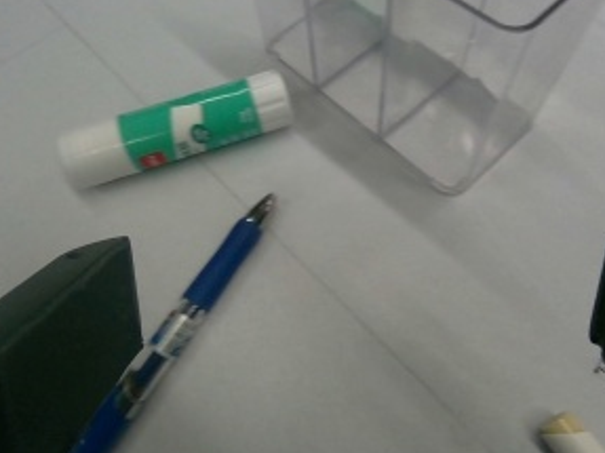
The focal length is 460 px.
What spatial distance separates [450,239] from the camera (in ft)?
0.593

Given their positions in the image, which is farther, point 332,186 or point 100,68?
point 100,68

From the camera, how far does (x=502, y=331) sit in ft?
0.536

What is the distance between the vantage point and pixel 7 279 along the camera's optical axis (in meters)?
0.195

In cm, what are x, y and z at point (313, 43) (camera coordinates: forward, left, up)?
(19.3, -0.5, 7.7)

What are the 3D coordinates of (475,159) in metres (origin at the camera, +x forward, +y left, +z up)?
(0.165, -0.064, 0.025)

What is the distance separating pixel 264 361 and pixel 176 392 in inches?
1.32

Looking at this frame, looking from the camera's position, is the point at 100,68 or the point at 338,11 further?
the point at 100,68

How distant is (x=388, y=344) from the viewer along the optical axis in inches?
6.54

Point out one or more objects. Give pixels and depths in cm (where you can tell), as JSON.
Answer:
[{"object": "blue pen", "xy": [182, 314], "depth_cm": 16.9}, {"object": "clear divided box", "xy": [435, 68]}, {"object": "green-and-white glue stick", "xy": [173, 127], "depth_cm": 19.0}]

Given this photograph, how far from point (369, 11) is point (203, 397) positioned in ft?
0.472

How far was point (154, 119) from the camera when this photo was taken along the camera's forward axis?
19.1 centimetres

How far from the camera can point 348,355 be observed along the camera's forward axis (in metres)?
0.166

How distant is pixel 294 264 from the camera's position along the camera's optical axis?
183 mm

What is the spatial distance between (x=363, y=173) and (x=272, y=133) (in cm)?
4.7

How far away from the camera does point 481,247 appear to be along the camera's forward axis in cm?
17.8

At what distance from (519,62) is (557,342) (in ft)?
0.328

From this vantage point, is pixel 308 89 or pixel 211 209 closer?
pixel 211 209
